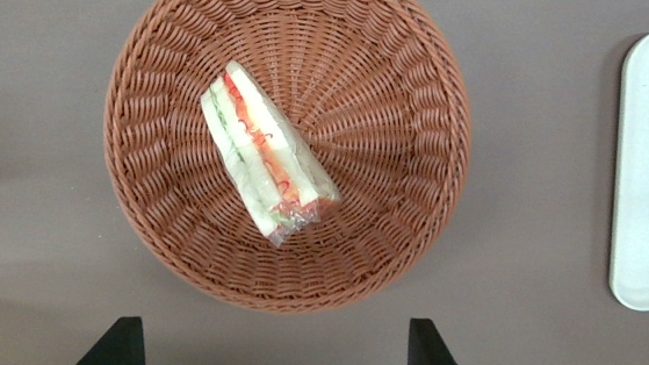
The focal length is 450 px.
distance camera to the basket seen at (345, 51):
378mm
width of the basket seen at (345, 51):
286mm
